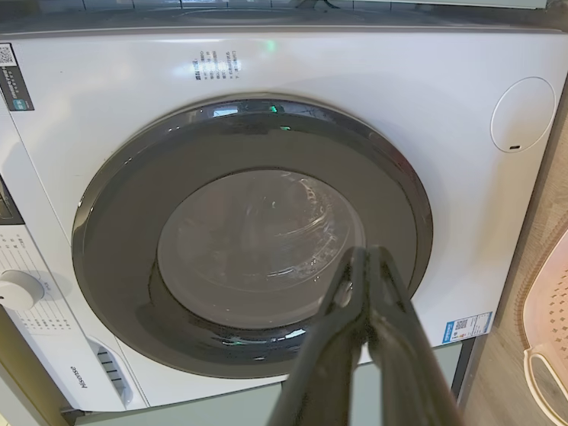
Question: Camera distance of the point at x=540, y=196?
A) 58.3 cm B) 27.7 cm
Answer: A)

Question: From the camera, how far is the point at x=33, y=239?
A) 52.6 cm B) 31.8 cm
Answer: A)

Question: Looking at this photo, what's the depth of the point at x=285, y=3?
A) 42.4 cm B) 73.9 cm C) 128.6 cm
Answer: A)

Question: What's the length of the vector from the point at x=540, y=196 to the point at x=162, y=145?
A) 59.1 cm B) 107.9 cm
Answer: A)

